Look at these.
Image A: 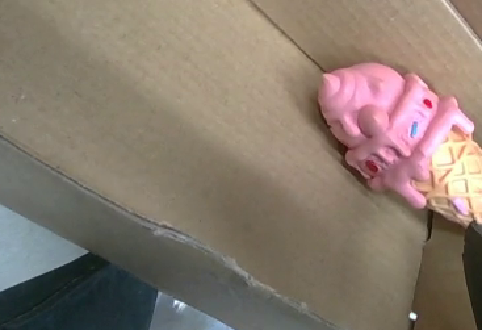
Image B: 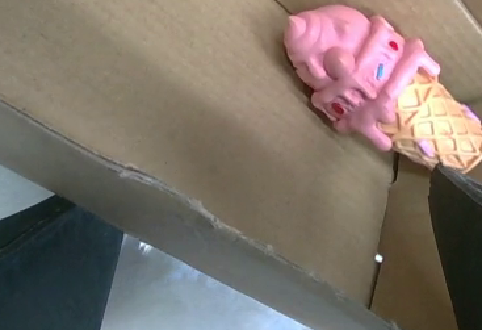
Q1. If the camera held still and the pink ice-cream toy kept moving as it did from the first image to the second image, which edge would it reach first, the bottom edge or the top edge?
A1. the top edge

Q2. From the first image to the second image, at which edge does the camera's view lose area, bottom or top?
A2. top

